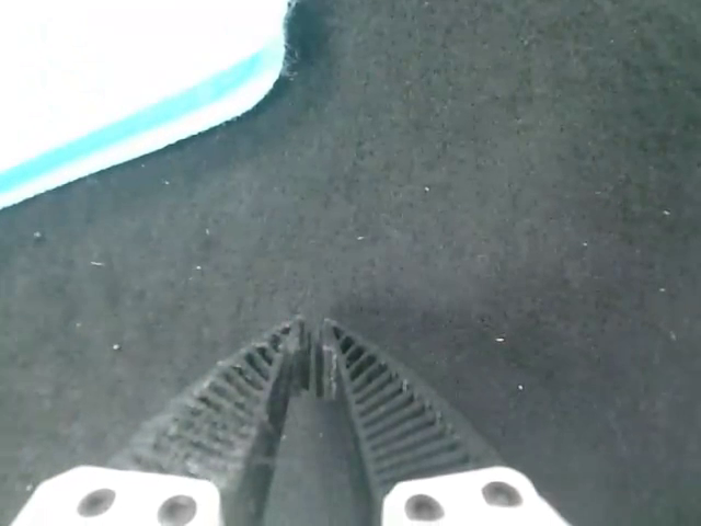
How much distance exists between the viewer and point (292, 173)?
139 millimetres

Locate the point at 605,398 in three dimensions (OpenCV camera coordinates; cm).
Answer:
(7.0, 3.8, 13.4)

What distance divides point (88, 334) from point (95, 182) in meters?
0.04

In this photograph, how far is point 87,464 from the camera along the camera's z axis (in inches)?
5.27

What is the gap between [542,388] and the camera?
13.5cm

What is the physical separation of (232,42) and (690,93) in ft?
0.42

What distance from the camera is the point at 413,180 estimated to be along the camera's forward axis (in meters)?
0.14

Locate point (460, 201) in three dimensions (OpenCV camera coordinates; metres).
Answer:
(0.032, -0.016, 0.138)

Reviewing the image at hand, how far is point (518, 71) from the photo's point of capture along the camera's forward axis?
140 mm

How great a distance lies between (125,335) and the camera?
13.6 centimetres

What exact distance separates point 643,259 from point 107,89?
0.16 m

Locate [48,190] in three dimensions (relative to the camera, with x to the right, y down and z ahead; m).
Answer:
(-0.082, -0.019, 0.139)

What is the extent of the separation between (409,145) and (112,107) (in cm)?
8.4

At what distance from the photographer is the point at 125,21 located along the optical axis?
141 mm

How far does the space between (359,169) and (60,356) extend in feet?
0.32

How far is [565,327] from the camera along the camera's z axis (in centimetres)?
13.6

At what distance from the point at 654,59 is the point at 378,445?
13.1 cm

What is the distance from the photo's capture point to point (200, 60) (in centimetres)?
14.0
